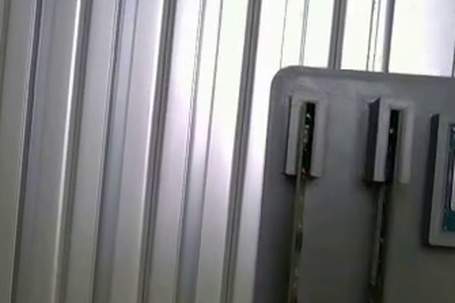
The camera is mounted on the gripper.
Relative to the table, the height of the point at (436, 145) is 16mm.
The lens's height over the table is 252mm.
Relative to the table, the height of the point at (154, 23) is 0mm.
